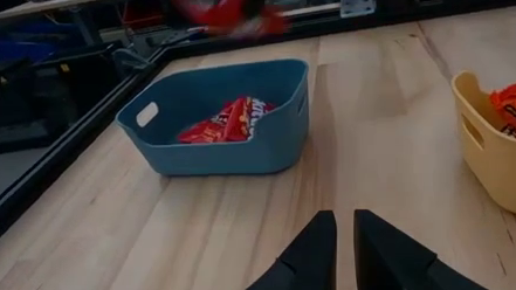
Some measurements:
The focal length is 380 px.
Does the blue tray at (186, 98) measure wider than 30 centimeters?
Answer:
nope
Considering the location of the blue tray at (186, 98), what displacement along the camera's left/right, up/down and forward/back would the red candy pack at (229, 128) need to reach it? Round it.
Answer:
6 centimeters to the left / 4 centimeters up / 7 centimeters forward
